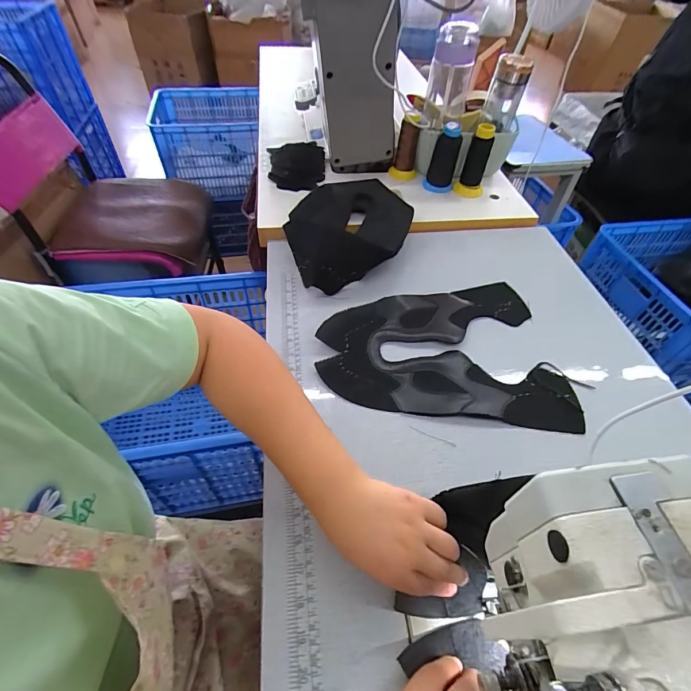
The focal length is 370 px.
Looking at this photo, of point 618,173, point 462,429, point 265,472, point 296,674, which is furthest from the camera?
point 618,173

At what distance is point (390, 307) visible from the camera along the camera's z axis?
0.557 metres

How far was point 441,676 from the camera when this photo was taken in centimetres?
27.4

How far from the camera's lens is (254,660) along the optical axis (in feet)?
1.523

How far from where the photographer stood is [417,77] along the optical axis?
1236 mm

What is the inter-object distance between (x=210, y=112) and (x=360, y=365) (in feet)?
5.376

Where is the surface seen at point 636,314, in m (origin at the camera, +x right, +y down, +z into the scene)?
(0.755, -0.081, 0.969)

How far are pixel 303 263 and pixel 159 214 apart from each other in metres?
0.769

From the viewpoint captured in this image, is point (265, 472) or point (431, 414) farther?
point (431, 414)

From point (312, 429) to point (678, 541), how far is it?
25.7cm

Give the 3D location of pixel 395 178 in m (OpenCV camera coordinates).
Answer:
(0.107, -0.356, 0.796)

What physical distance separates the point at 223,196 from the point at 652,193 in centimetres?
163.8

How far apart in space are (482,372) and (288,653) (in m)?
0.368

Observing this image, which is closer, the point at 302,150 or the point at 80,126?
the point at 302,150

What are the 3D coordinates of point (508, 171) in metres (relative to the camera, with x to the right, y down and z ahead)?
(0.414, -0.444, 0.948)

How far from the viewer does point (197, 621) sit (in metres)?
0.418

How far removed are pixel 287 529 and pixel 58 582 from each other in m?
0.189

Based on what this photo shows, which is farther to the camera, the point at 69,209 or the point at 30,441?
the point at 69,209

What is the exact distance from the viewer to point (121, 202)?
1146 mm

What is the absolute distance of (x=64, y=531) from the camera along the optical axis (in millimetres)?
232

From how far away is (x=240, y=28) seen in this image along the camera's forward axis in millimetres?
2230

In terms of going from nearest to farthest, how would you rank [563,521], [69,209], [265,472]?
[563,521], [265,472], [69,209]

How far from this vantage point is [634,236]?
1093mm
